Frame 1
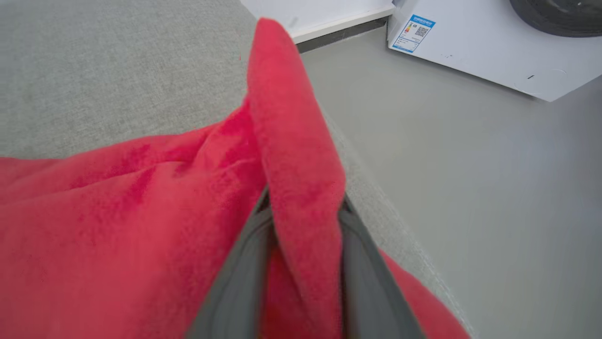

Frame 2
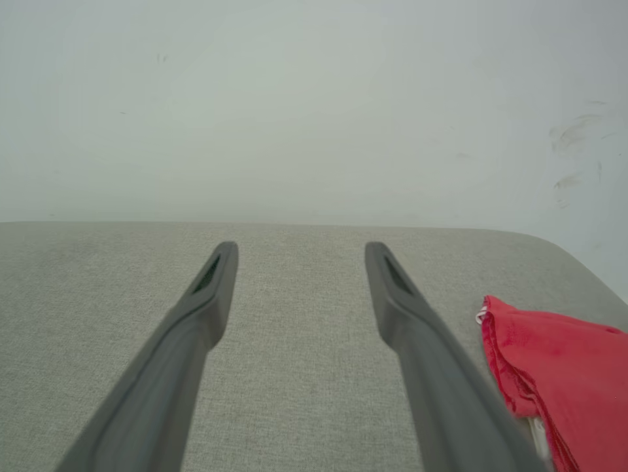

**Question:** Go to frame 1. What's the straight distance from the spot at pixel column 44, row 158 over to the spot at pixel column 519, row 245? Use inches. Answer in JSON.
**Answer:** {"value_in": 28.1}

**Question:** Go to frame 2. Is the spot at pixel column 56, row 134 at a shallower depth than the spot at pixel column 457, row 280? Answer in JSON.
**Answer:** {"value": false}

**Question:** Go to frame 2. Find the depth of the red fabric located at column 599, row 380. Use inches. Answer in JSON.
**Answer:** {"value_in": 9.4}

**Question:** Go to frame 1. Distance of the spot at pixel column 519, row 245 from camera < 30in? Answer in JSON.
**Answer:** {"value": true}

